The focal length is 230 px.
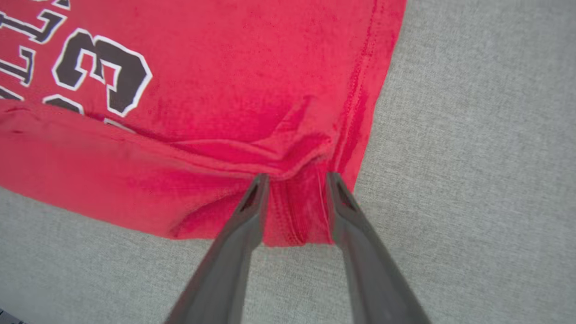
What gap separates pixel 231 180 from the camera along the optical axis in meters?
0.141

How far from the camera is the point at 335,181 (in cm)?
10.2

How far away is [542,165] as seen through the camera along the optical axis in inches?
5.27

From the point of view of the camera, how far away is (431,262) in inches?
5.28

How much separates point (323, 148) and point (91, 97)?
0.162 meters

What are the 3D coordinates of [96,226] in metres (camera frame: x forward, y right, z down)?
(0.146, -0.126, 0.042)

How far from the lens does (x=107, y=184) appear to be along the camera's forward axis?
5.89 inches

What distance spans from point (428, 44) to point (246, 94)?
118 millimetres

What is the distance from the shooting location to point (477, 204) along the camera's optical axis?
0.439ft

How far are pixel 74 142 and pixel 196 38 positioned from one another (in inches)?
4.22

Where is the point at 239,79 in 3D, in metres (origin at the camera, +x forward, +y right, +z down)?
(0.147, -0.031, -0.054)

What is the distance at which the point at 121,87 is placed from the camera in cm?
15.0

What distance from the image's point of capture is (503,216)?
133 mm

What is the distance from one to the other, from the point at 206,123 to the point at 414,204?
0.139 meters

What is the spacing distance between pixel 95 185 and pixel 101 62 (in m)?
0.084

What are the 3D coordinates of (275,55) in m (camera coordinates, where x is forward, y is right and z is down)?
(0.145, -0.008, -0.069)

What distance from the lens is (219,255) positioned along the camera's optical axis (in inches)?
2.69

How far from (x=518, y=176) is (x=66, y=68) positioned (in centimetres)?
30.8
